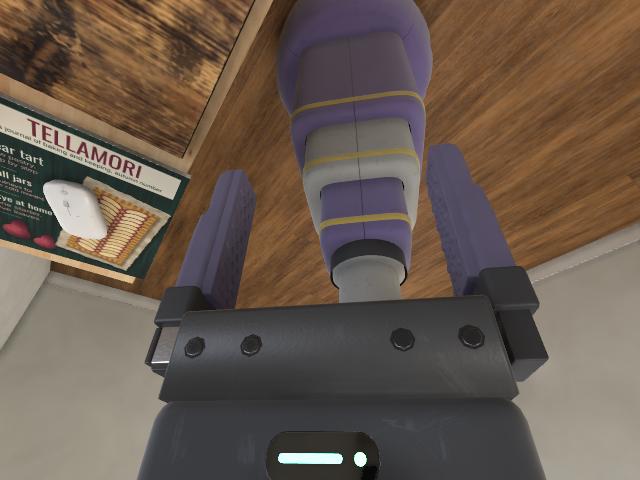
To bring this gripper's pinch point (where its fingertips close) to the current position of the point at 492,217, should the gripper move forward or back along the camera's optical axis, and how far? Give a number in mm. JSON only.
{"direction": "back", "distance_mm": 36}

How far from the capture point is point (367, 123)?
593 millimetres

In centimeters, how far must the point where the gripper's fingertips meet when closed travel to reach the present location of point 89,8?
27.4

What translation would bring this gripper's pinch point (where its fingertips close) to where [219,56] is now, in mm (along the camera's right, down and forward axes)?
(-93, -133, 153)

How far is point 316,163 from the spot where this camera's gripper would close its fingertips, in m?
0.435

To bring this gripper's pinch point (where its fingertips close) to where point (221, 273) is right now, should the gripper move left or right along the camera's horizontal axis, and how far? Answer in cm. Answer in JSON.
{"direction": "left", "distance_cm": 3.6}

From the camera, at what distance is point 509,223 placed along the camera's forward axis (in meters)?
1.584

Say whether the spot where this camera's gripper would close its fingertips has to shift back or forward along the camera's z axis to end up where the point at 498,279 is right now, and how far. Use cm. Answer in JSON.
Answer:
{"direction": "back", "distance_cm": 5.0}

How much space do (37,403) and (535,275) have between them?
2794mm

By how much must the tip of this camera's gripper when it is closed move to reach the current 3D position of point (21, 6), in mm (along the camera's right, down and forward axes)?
(-240, -157, 127)

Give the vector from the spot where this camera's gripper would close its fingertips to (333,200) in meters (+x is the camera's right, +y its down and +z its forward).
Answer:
(0.016, -0.038, 0.401)

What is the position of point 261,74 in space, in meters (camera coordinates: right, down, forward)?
(-0.188, -0.531, 1.043)

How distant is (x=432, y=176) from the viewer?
4.45 inches

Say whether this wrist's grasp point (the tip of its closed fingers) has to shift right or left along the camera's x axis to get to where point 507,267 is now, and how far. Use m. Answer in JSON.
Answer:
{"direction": "right", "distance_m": 0.040}

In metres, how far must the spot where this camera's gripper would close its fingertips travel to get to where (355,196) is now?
0.403

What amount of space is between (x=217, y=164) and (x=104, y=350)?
58.46 inches

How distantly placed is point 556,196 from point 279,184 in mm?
1221

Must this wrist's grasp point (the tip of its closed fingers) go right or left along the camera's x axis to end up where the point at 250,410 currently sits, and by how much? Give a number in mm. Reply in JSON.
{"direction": "left", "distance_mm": 19}

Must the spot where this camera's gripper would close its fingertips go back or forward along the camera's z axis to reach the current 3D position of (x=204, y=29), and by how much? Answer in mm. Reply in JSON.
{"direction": "forward", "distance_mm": 137}

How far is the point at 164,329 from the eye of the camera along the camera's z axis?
85 mm
